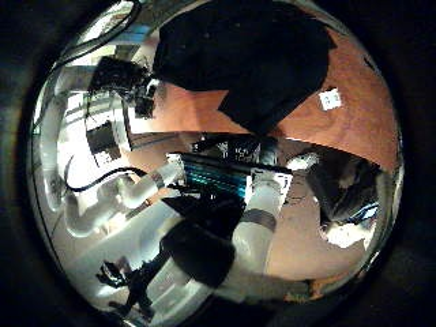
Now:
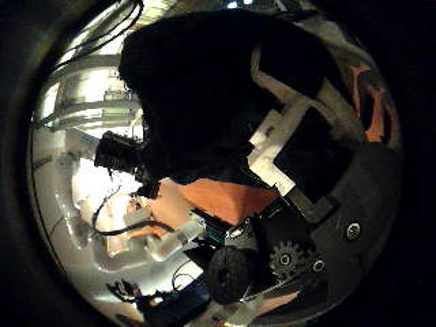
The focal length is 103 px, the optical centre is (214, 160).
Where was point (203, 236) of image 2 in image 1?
[183, 180]
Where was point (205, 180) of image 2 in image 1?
[173, 94]
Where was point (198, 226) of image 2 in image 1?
[176, 168]
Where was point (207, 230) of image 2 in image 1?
[186, 170]
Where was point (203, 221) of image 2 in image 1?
[180, 158]
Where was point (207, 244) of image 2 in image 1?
[189, 191]
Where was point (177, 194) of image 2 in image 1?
hidden
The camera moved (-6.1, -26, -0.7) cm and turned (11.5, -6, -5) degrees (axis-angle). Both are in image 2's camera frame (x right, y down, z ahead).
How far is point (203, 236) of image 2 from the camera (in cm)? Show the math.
Same point in image 1: (183, 180)
Lens distortion: too large to triangulate
Depth by eye ≈ 55.1 cm
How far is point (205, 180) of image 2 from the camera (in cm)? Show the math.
Same point in image 1: (173, 94)
Lens distortion: too large to triangulate
Depth by eye ≈ 38.7 cm
